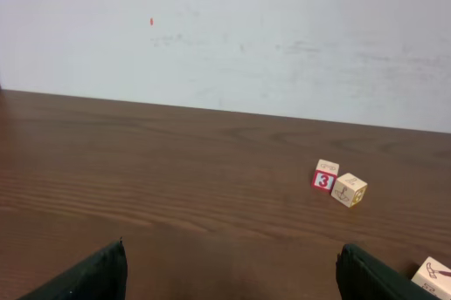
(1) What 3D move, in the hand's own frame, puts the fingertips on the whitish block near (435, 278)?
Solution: 184 mm to the right, 138 mm down and 109 mm forward from the fingertips.
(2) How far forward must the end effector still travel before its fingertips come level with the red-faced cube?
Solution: About 277 mm, forward only.
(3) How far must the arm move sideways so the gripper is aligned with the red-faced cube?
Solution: Roughly 132 mm to the right.
